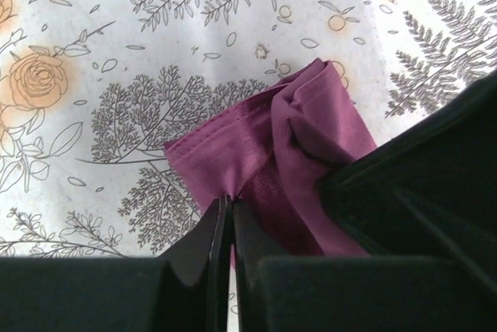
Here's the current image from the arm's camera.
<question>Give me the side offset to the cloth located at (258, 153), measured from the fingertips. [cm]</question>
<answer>right 1.1</answer>
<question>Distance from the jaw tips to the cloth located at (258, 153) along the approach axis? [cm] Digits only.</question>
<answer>0.8</answer>
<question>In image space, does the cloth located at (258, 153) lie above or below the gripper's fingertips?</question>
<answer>above</answer>
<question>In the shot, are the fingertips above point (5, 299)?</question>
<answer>yes</answer>
